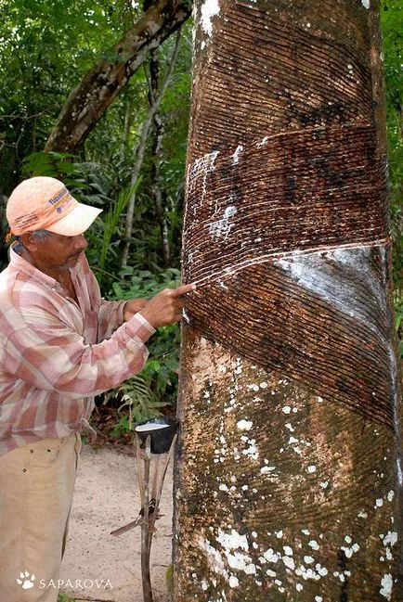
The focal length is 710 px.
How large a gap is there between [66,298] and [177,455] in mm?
701

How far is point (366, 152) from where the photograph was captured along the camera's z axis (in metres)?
1.87

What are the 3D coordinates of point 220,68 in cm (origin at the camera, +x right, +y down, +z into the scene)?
(5, -64, 195)

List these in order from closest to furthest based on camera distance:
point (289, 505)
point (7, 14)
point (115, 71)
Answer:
point (289, 505), point (115, 71), point (7, 14)

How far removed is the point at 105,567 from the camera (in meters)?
3.80

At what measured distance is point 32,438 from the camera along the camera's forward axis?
2418 millimetres

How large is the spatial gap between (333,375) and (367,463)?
9.6 inches

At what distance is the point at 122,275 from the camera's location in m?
6.90

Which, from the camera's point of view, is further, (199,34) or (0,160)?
(0,160)

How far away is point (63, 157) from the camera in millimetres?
5973

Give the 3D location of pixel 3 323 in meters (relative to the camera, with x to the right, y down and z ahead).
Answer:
(-0.62, 0.07, 2.19)

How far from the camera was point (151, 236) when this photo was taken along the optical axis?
805 cm

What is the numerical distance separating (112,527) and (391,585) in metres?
2.97

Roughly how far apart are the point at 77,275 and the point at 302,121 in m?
1.13

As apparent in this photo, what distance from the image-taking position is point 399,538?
1.87 metres

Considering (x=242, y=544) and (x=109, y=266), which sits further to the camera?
(x=109, y=266)

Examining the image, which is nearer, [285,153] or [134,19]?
[285,153]

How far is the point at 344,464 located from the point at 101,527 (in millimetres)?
3060

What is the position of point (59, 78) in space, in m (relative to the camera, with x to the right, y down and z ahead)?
(-1.66, -2.61, 8.27)

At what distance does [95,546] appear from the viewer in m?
4.11

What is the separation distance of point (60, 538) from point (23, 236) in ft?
3.61

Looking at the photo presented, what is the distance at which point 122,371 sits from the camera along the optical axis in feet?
7.05

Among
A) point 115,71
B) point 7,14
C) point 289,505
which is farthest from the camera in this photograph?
point 7,14
